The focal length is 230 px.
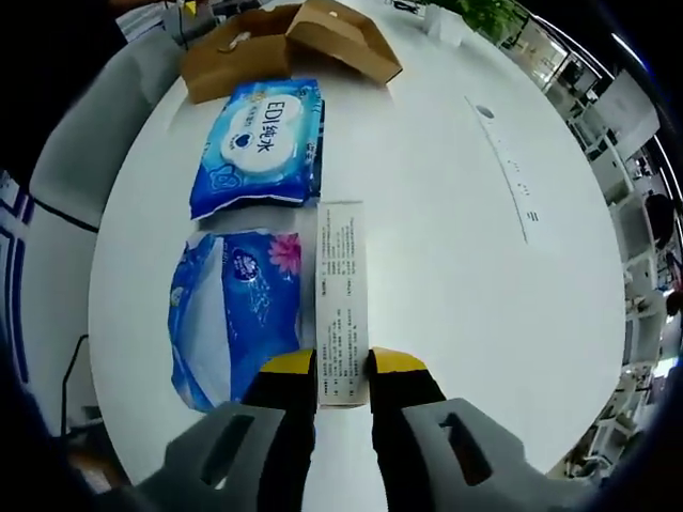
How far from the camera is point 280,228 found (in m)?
0.192

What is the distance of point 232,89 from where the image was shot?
228 mm

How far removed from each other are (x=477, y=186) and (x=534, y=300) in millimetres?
158

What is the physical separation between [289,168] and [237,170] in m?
0.045

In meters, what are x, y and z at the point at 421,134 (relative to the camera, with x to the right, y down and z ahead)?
(0.100, -0.153, 0.240)

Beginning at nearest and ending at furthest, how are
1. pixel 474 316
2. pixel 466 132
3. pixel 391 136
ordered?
pixel 474 316 → pixel 391 136 → pixel 466 132

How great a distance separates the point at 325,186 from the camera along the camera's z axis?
20.7 centimetres

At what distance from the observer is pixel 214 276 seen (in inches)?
4.76

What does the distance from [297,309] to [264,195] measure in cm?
8.4

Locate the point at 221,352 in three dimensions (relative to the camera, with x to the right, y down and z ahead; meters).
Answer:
(-0.067, 0.054, 0.105)

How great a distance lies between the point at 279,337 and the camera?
0.124 metres

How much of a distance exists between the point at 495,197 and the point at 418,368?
0.243 meters

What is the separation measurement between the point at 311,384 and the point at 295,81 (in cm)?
28.6

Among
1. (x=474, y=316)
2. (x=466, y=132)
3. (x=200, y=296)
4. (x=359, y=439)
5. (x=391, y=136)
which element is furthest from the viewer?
(x=466, y=132)

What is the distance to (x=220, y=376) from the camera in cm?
10.1

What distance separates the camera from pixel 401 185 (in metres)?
0.214

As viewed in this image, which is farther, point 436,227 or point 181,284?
point 436,227

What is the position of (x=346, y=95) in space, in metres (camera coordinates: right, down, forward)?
(0.007, -0.219, 0.251)

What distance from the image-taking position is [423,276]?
19.1 centimetres

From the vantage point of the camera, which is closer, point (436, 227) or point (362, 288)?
point (362, 288)

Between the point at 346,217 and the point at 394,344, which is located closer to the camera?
the point at 346,217

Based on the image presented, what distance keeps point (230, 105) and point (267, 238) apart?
0.184m

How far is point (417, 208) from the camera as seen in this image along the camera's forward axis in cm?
20.8
